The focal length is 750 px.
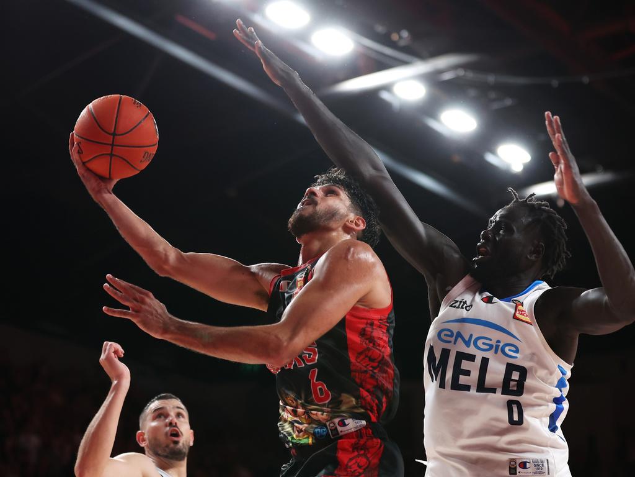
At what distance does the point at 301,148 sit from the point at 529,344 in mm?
6615

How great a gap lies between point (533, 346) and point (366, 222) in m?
1.04

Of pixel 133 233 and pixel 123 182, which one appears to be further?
pixel 123 182

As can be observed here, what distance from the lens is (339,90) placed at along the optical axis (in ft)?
25.6

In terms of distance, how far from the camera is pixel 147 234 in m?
3.62

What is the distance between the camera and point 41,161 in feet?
31.2

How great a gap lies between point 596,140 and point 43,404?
26.6 ft

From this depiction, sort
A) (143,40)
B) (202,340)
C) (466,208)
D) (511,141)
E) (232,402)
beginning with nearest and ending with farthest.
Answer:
(202,340) < (143,40) < (511,141) < (466,208) < (232,402)

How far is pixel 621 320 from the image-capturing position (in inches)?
109

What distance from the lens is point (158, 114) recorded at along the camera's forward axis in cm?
861

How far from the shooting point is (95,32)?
7512 millimetres

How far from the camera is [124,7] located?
698 cm

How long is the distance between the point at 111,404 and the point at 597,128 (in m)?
6.36

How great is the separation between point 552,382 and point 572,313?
29 centimetres

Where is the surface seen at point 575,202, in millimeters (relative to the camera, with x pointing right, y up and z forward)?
(961, 135, 2791)

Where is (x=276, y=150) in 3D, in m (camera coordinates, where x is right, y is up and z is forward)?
(-0.51, 1.10, 9.45)

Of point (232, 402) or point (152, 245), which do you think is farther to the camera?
point (232, 402)

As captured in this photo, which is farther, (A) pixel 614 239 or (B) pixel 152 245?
(B) pixel 152 245

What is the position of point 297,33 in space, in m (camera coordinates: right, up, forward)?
(-0.18, 1.92, 7.04)

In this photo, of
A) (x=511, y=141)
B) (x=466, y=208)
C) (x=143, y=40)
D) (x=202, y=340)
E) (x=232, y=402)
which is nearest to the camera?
(x=202, y=340)

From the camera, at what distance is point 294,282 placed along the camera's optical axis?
3.22 meters

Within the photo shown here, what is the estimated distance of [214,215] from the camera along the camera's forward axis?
11.1 meters

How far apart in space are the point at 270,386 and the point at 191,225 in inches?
237
